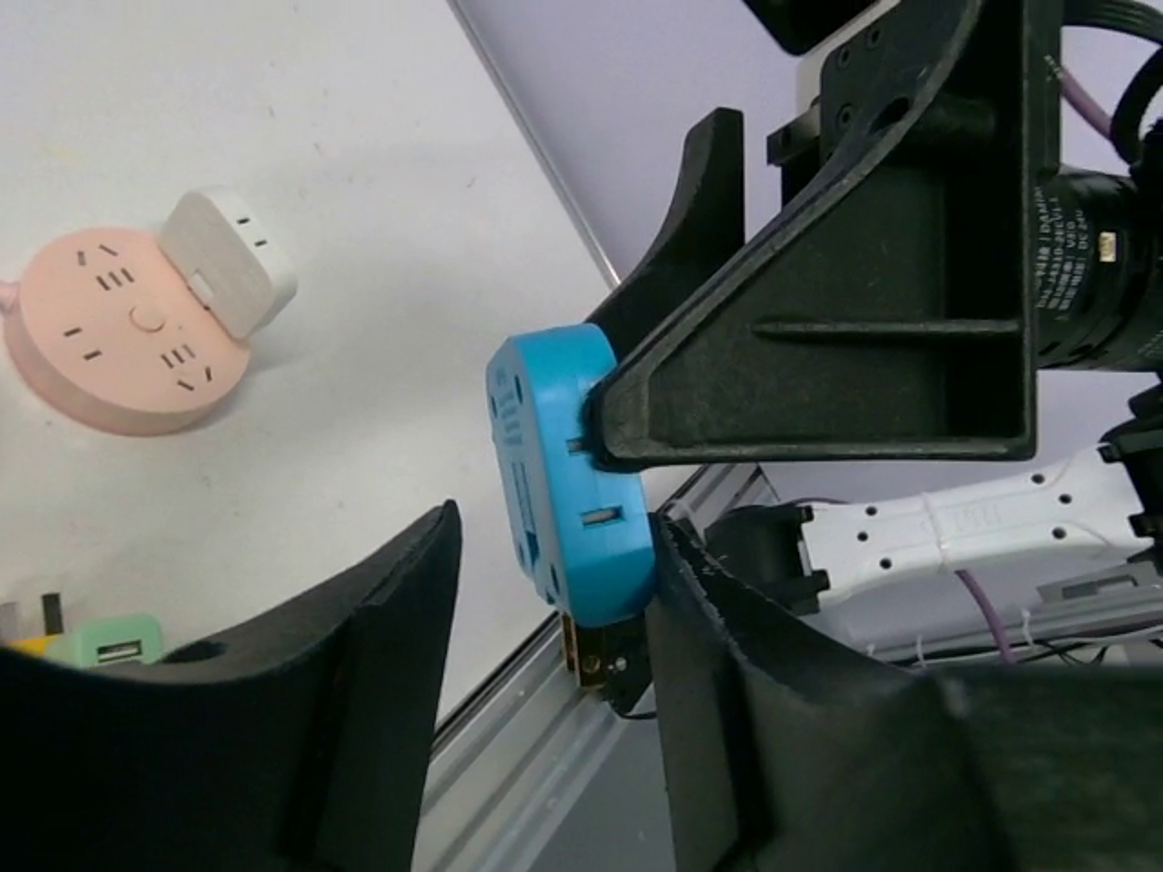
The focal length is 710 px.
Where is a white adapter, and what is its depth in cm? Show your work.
Position in the image: (228, 255)
Edge pixels: (179, 198), (275, 314)
Apparent span = √((275 − 179)² + (314 − 198)²) = 151 px
Real span ≈ 6.8 cm
Distance = focal length × real span ÷ apparent span = 710 × 6.8 ÷ 151 = 32.0 cm
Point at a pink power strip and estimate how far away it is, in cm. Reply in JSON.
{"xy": [124, 329], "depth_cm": 33.4}
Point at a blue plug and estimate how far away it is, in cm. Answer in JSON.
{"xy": [562, 482], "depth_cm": 12.1}
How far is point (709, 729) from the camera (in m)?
0.078
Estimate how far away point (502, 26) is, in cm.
77.2
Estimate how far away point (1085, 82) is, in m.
0.537
